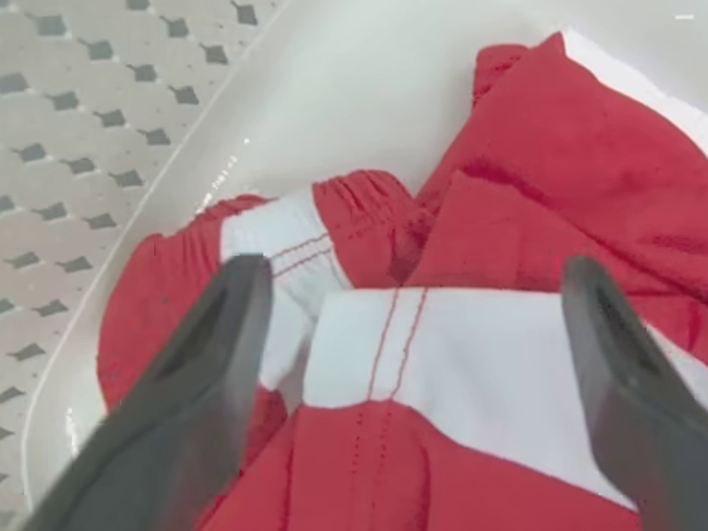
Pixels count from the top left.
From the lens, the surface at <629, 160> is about 7.4 in away.
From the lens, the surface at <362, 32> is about 8.7 in away.
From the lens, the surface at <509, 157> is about 7.5 in away.
